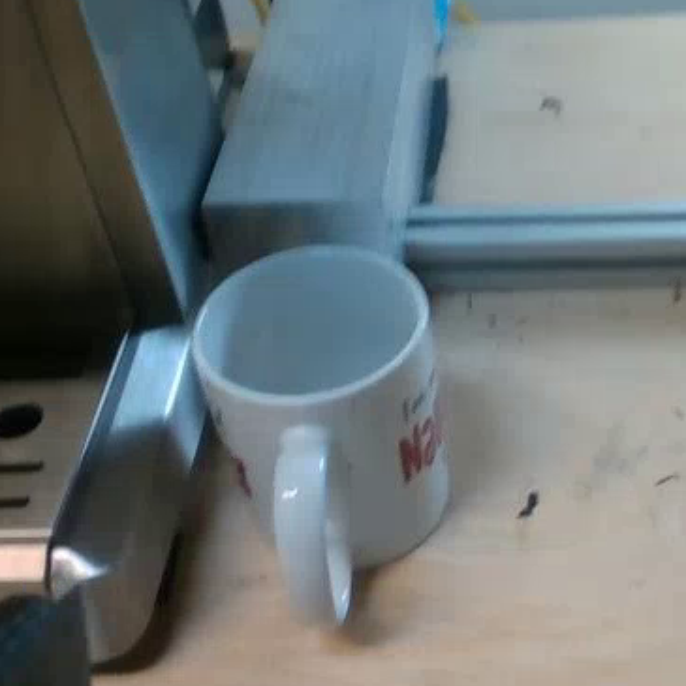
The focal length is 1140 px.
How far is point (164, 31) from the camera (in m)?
0.462
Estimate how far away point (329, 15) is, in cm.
59.1
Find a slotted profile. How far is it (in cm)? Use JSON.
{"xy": [664, 237], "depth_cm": 52.0}
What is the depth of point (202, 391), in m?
0.458
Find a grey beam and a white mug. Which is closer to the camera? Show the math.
Grey beam: pixel (326, 104), depth ~ 52.6 cm
White mug: pixel (326, 403), depth ~ 36.6 cm
Compare the depths: 36.6 < 52.6
Answer: white mug
